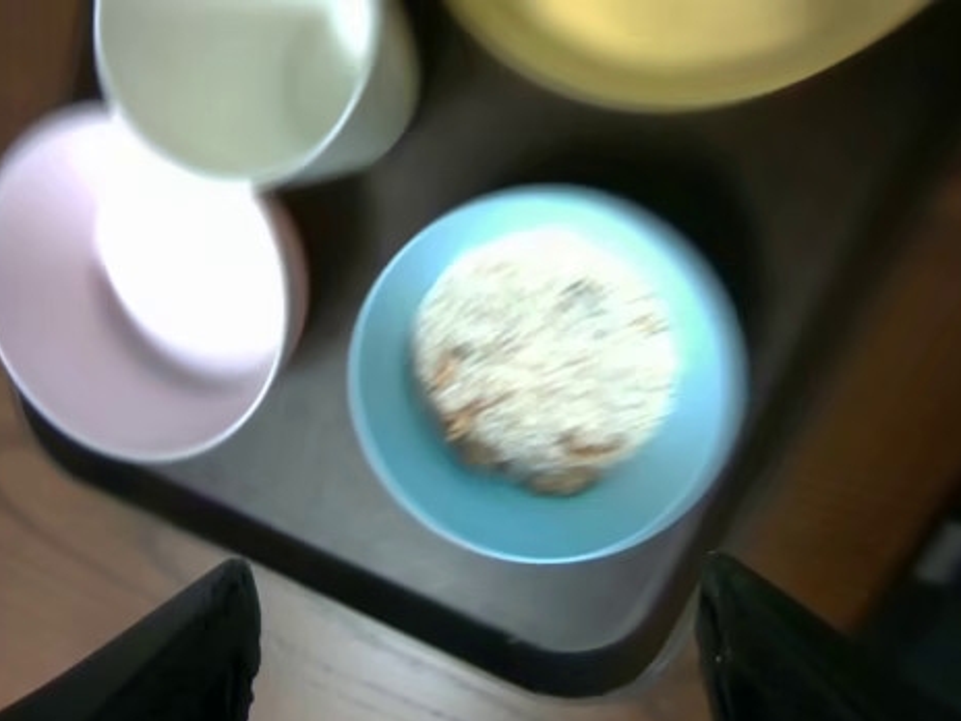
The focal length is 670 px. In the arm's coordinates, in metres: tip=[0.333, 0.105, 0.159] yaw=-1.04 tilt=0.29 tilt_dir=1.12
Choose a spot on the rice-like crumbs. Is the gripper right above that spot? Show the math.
Rice-like crumbs: at (545, 355)
Going straight down, the gripper lands at: (536, 384)
Offset right in the picture ~ 0.003 m
Offset up in the picture ~ 0.011 m
Picture right, in the arm's axes = (cos(yaw), sin(yaw)) = (cos(-1.04), sin(-1.04)) = (0.506, -0.862)
Picture up, in the arm's axes = (-sin(yaw), cos(yaw)) = (0.862, 0.506)
Move = offset right * picture right + offset up * picture up = 0.003 * (0.506, -0.862) + 0.011 * (0.862, 0.506) = (0.011, 0.003) m
Target = tip + move = (0.333, 0.105) + (0.011, 0.003) = (0.344, 0.108) m
Length of the move = sqrt(0.011**2 + 0.003**2) = 0.011 m
Lined up (within 0.02 m)? 0.011 < 0.02, so yes
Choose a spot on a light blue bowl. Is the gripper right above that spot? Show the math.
Light blue bowl: at (398, 415)
Going straight down, the gripper lands at: (536, 384)
Offset right in the picture ~ -0.049 m
Offset up in the picture ~ -0.010 m
Picture right, in the arm's axes = (cos(yaw), sin(yaw)) = (cos(-1.04), sin(-1.04)) = (0.506, -0.862)
Picture up, in the arm's axes = (-sin(yaw), cos(yaw)) = (0.862, 0.506)
Move = offset right * picture right + offset up * picture up = -0.049 * (0.506, -0.862) + (-0.010) * (0.862, 0.506) = (-0.033, 0.037) m
Target = tip + move = (0.333, 0.105) + (-0.033, 0.037) = (0.300, 0.142) m
Length of the move = sqrt((-0.033)**2 + 0.037**2) = 0.050 m
Lined up (within 0.02 m)? 0.050 >= 0.02, so no
